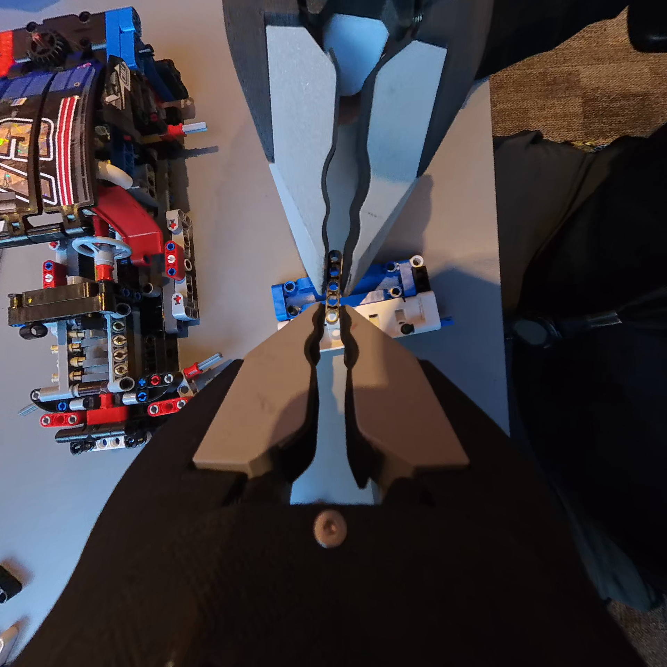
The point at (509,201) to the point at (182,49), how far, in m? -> roughly 0.299m
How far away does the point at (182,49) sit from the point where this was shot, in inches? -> roughly 8.2in
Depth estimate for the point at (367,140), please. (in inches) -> roughly 4.4in
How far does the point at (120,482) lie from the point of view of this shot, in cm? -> roughly 6.0cm
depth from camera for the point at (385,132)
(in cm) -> roughly 11.1cm
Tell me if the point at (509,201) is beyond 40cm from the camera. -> no
